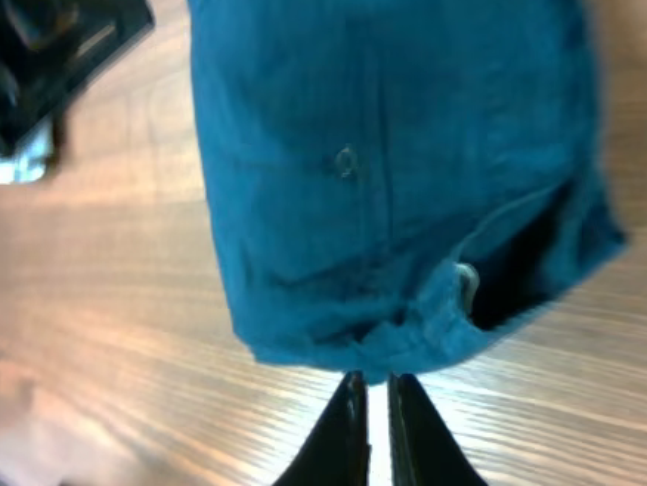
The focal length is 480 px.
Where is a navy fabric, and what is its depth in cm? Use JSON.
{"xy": [398, 86], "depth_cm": 25.0}
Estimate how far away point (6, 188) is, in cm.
62.4
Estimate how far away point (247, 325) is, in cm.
29.3
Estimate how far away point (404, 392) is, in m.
0.081
